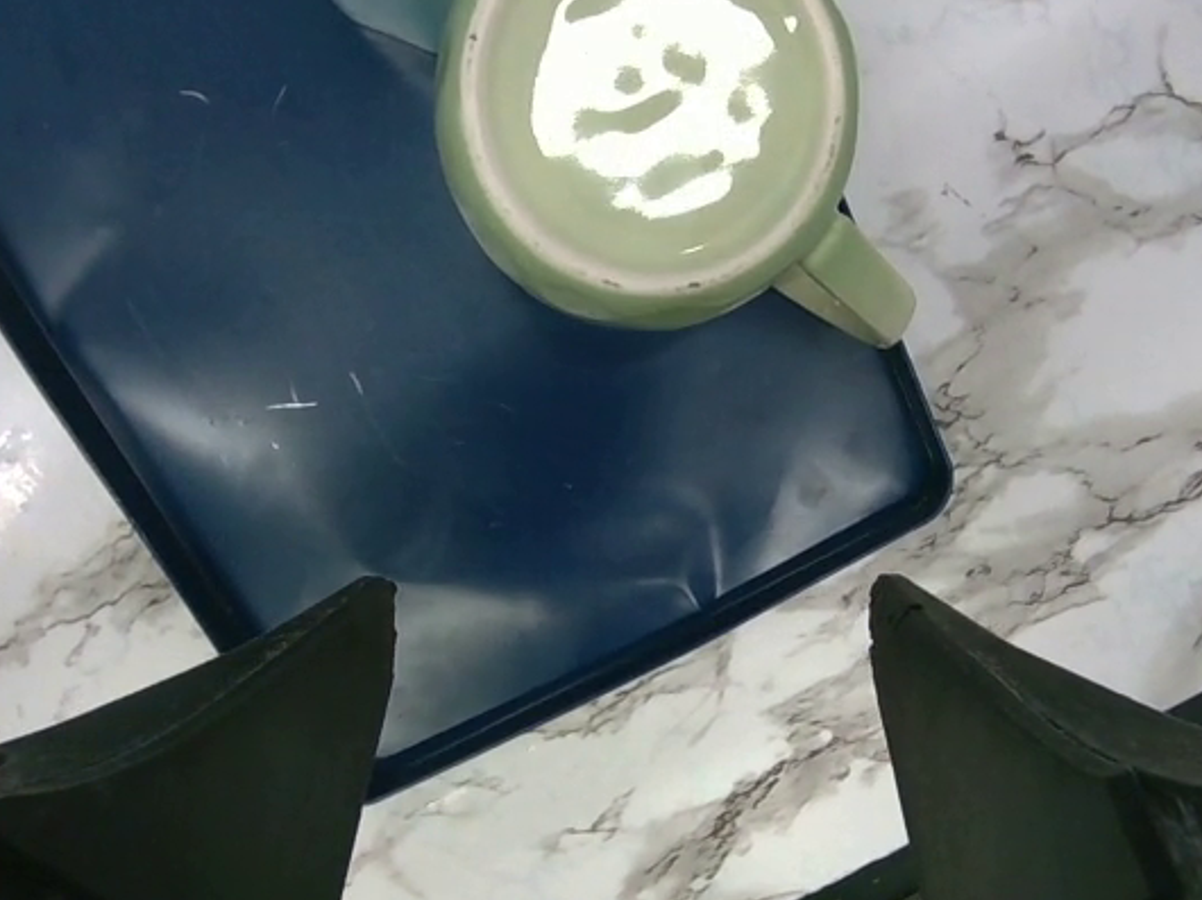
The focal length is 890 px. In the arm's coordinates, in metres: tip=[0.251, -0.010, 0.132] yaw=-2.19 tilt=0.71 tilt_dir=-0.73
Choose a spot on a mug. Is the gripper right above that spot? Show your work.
Mug: pixel (647, 89)
Where the gripper would land: (607, 481)
Gap right in the picture ≈ 0.006 m
Gap up in the picture ≈ 0.088 m
Picture right, in the arm's axes = (cos(yaw), sin(yaw)) = (cos(-2.19), sin(-2.19)) = (-0.580, -0.814)
Picture up, in the arm's axes = (-sin(yaw), cos(yaw)) = (0.814, -0.580)
Move = gap right × picture right + gap up × picture up = 0.006 × (-0.580, -0.814) + 0.088 × (0.814, -0.580) = (0.068, -0.056) m
Target = tip + move = (0.251, -0.010) + (0.068, -0.056) = (0.319, -0.066) m
Distance to move = √(0.068² + (-0.056)²) = 0.088 m
Lined up (within 0.02 m)? 0.088 ≥ 0.02, so no
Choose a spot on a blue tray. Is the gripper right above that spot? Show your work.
Blue tray: pixel (193, 205)
Where the gripper would land: (607, 481)
Gap right in the picture ≈ -0.110 m
Gap up in the picture ≈ 0.079 m
Picture right, in the arm's axes = (cos(yaw), sin(yaw)) = (cos(-2.19), sin(-2.19)) = (-0.580, -0.814)
Picture up, in the arm's axes = (-sin(yaw), cos(yaw)) = (0.814, -0.580)
Move = gap right × picture right + gap up × picture up = -0.110 × (-0.580, -0.814) + 0.079 × (0.814, -0.580) = (0.128, 0.044) m
Target = tip + move = (0.251, -0.010) + (0.128, 0.044) = (0.379, 0.034) m
Distance to move = √(0.128² + 0.044²) = 0.135 m
Lined up (within 0.02 m)? 0.135 ≥ 0.02, so no
